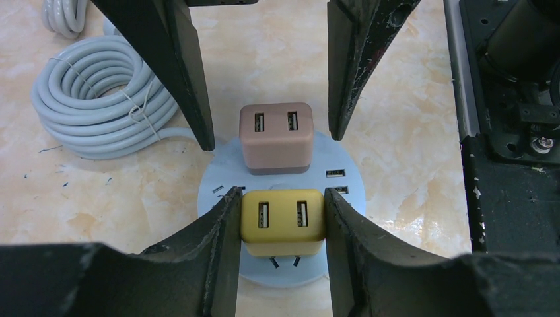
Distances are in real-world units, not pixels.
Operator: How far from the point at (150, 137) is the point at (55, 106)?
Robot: 65 millimeters.
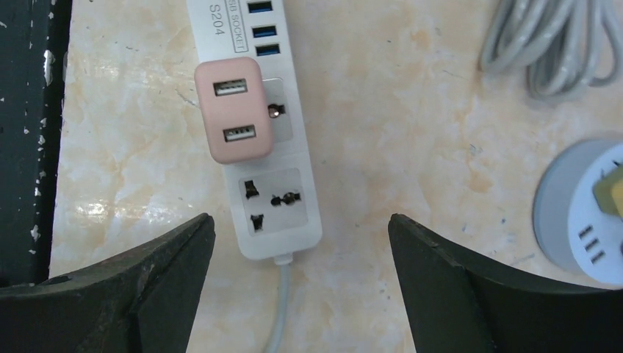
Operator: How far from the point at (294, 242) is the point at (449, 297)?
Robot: 105 millimeters.
